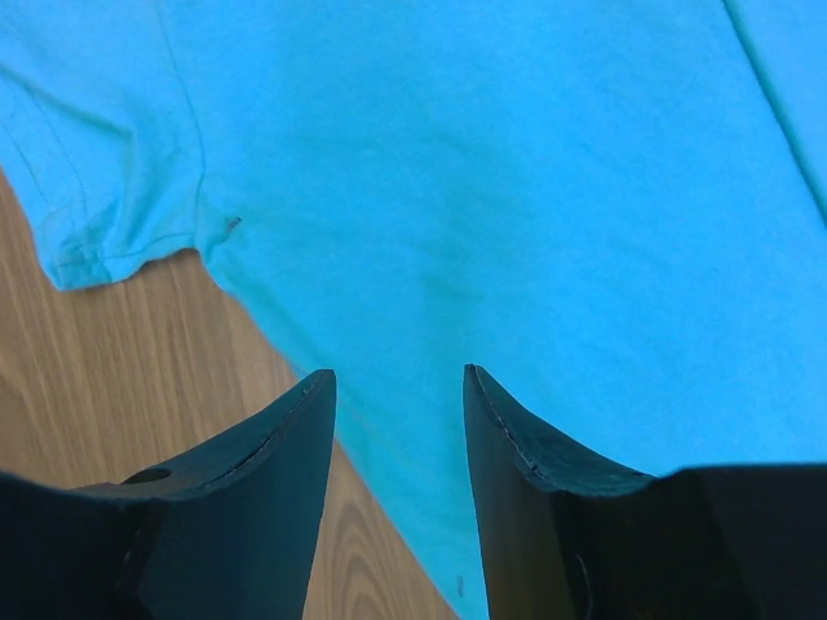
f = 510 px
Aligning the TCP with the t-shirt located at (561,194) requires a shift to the right.
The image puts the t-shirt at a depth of 0.227 metres.
